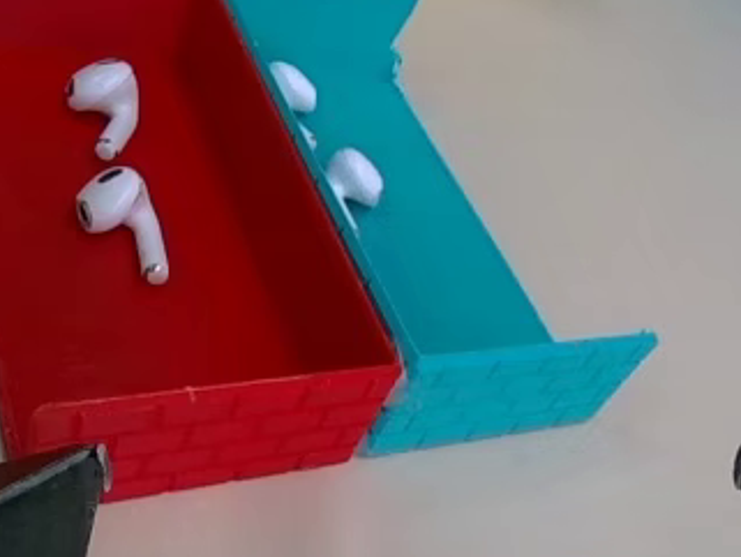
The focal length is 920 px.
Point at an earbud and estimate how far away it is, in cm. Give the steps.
Location: (116, 197)
Endpoints: (91, 181), (164, 254)
Apparent size = sqrt((164 - 91)^2 + (254 - 181)^2) = 103 px
True size: about 2.6 cm
Depth = focal length * true size / apparent size = 920 * 2.6 / 103 = 23.2 cm
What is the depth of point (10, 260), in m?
0.220
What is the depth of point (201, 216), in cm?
25.1
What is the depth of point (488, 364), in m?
0.210
